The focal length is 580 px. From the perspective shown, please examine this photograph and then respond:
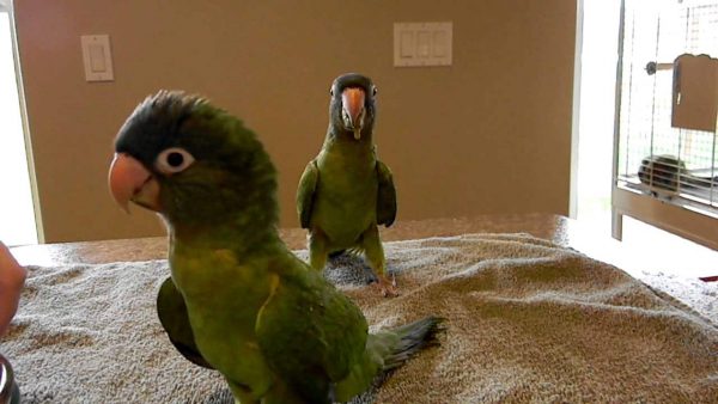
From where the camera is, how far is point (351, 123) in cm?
77

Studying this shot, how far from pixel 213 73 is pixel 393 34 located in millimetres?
457

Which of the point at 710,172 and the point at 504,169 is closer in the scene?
the point at 710,172

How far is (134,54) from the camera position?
141cm

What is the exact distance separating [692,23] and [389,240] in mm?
847

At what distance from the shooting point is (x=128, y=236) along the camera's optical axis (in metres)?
1.51

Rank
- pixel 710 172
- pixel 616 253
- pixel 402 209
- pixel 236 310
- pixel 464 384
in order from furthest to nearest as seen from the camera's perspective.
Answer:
pixel 402 209 → pixel 710 172 → pixel 616 253 → pixel 464 384 → pixel 236 310

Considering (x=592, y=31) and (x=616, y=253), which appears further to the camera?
(x=592, y=31)

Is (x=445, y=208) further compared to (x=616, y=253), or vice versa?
(x=445, y=208)

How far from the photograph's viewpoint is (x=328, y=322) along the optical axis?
18.7 inches

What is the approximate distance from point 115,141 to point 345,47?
3.67ft

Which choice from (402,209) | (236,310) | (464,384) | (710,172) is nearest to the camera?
(236,310)

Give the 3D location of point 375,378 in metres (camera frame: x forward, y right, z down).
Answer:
(0.59, 0.02, 0.18)

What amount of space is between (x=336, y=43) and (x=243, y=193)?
3.59 feet

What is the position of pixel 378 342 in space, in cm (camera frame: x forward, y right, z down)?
(61, 2, 15)

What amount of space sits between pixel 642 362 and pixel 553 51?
110 cm

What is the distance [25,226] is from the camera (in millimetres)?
1559

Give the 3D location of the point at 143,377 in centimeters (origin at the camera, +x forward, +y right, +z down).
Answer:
(62, -23, 19)

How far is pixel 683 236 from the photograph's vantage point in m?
1.33

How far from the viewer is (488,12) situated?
149cm

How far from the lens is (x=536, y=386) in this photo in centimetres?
57

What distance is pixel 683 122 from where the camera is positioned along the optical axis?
1.30 m

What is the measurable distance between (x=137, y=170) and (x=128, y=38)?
115 cm
